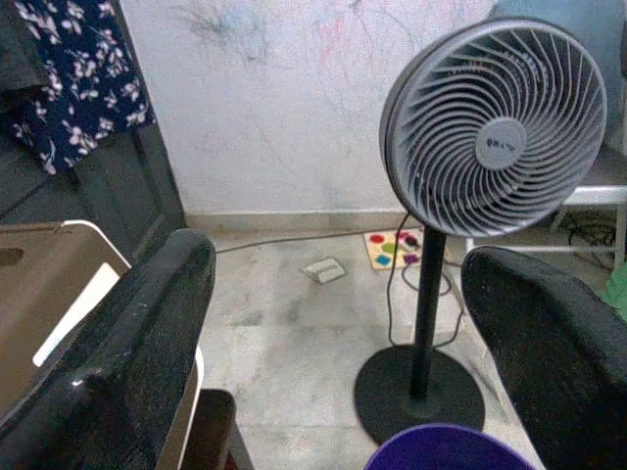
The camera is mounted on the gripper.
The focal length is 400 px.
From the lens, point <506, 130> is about eighteen inches away.
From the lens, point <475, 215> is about twenty-one inches away.
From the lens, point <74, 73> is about thirty-five inches away.
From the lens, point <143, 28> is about forty-five inches away.
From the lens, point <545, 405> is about three inches away.
